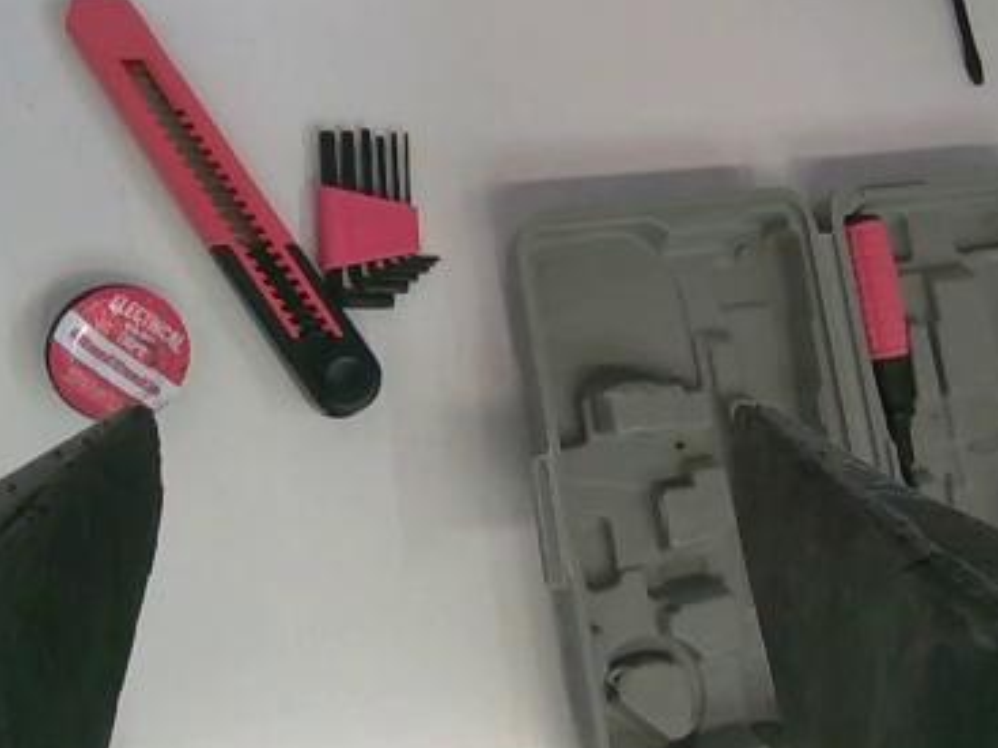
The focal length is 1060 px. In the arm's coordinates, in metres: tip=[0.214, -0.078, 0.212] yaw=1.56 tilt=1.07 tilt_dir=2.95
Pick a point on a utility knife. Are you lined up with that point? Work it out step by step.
Utility knife: at (221, 205)
Spot straight below the gripper: (257, 458)
Gap right in the picture ≈ -0.015 m
Gap up in the picture ≈ 0.080 m
Picture right, in the arm's axes = (cos(yaw), sin(yaw)) = (cos(1.56), sin(1.56)) = (0.011, 1.000)
Picture up, in the arm's axes = (-sin(yaw), cos(yaw)) = (-1.000, 0.011)
Move = gap right × picture right + gap up × picture up = -0.015 × (0.011, 1.000) + 0.080 × (-1.000, 0.011) = (-0.080, -0.014) m
Goal = tip + move = (0.214, -0.078) + (-0.080, -0.014) = (0.134, -0.092) m
Length of the move = √((-0.080)² + (-0.014)²) = 0.081 m
Lined up (within 0.02 m)? 0.081 ≥ 0.02, so no
